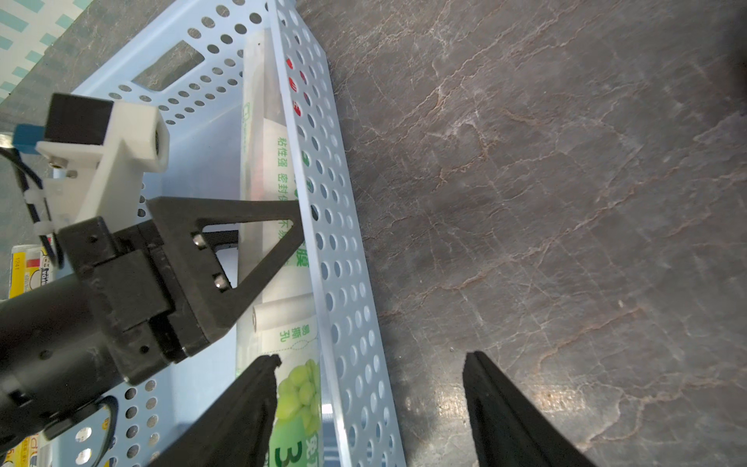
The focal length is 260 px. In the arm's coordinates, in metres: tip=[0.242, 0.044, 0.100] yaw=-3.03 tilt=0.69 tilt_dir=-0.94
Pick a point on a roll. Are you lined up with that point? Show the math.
Roll: pixel (297, 392)
Where the gripper would land if lowered vertically: (420, 322)
Gap right in the image ≈ -0.057 m
Gap up in the image ≈ -0.029 m
Image right, in the arm's axes = (cos(yaw), sin(yaw)) = (cos(-3.03), sin(-3.03)) = (-0.994, -0.111)
Image up, in the arm's axes = (-sin(yaw), cos(yaw)) = (0.111, -0.994)
Move = gap right × image right + gap up × image up = -0.057 × (-0.994, -0.111) + (-0.029) × (0.111, -0.994) = (0.053, 0.035) m
Target = tip + move = (0.242, 0.044) + (0.053, 0.035) = (0.295, 0.079) m
Length of the move = √(0.053² + 0.035²) = 0.064 m
Lined up (within 0.02 m)? 0.064 ≥ 0.02, so no
